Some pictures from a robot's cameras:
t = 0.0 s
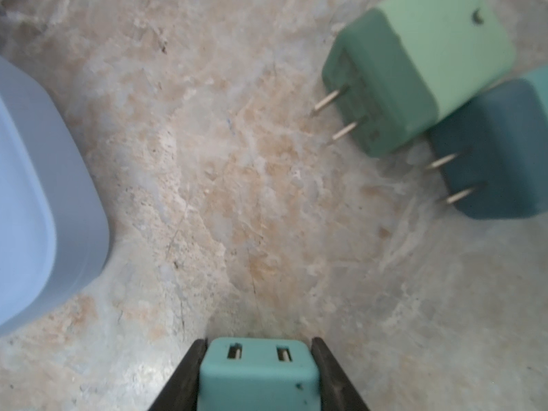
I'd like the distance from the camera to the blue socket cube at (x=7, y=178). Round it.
About 6 centimetres

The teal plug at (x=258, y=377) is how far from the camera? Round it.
About 7 centimetres

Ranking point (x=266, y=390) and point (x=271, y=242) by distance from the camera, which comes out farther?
Point (x=271, y=242)

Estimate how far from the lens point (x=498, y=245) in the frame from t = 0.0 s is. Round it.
About 11 centimetres

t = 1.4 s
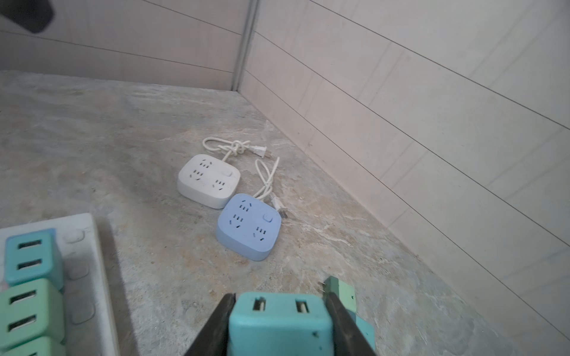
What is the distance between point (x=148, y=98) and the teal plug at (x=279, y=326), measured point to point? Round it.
About 62 centimetres

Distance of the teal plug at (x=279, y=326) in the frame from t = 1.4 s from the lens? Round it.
About 7 centimetres

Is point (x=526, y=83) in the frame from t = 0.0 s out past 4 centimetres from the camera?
Yes

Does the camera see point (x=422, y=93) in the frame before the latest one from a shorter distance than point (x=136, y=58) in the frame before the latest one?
Yes

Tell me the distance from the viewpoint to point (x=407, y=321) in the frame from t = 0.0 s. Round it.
About 10 centimetres

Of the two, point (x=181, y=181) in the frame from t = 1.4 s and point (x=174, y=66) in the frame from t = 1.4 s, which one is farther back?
Point (x=174, y=66) in the frame from t = 1.4 s

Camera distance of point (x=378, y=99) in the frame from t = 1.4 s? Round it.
About 51 centimetres

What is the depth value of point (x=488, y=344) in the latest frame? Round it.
About 39 centimetres

